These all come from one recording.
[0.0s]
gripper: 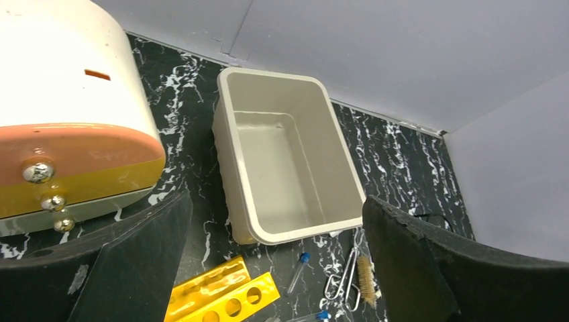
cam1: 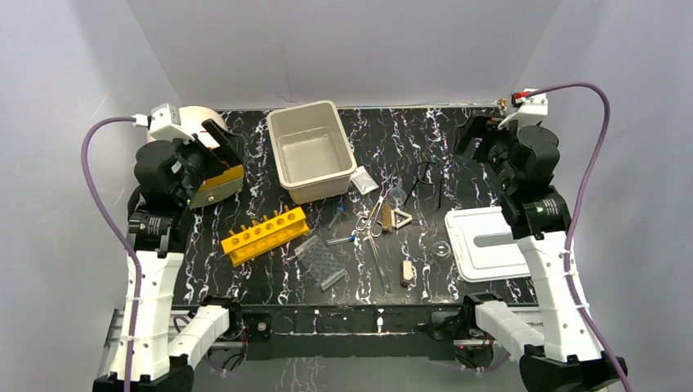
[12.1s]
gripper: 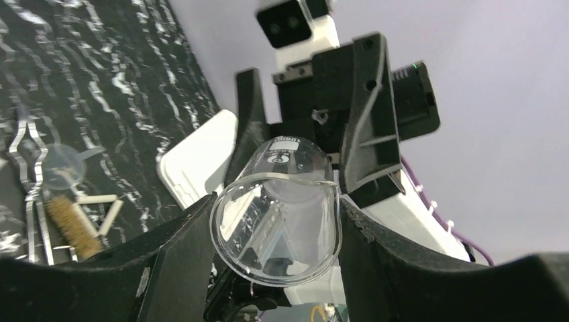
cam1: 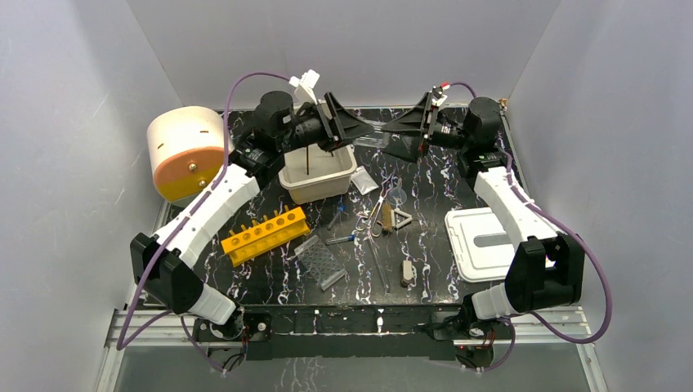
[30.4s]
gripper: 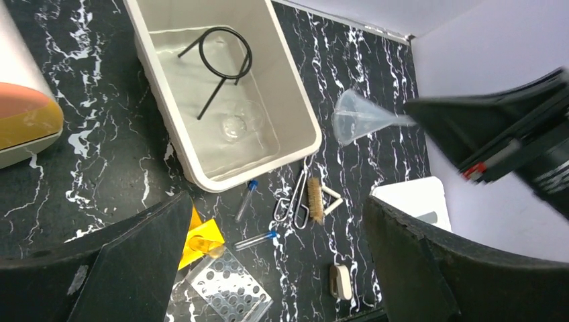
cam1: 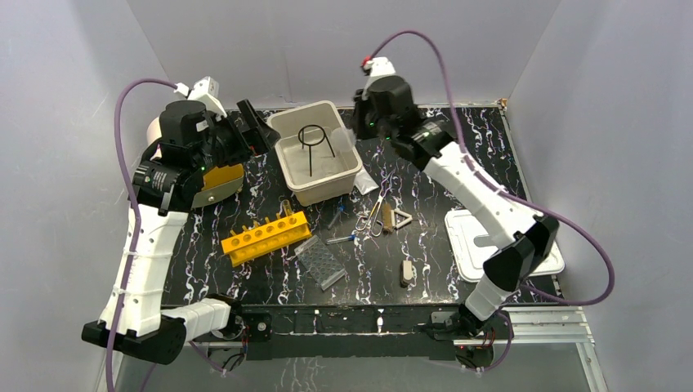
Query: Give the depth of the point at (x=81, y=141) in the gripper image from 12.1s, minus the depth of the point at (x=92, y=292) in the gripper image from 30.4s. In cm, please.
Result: 35.0 centimetres.
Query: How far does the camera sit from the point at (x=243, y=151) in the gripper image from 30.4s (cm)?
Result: ~54.5 centimetres.
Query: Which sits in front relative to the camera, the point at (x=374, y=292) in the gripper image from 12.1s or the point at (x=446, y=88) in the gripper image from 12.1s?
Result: The point at (x=374, y=292) in the gripper image from 12.1s.
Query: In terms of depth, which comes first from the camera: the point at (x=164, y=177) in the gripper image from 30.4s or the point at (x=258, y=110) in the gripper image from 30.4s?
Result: The point at (x=164, y=177) in the gripper image from 30.4s.
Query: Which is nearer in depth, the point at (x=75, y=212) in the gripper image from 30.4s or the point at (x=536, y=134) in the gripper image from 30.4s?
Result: The point at (x=536, y=134) in the gripper image from 30.4s.
